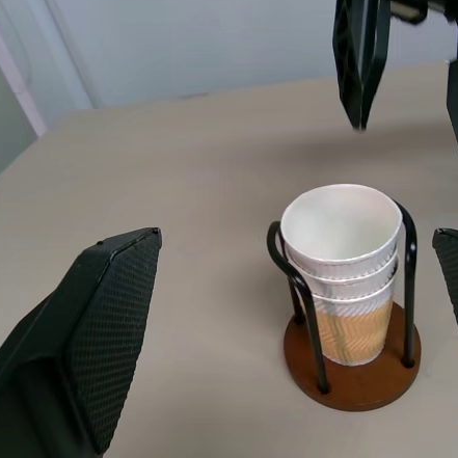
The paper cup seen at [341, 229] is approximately 0.071 m in width.
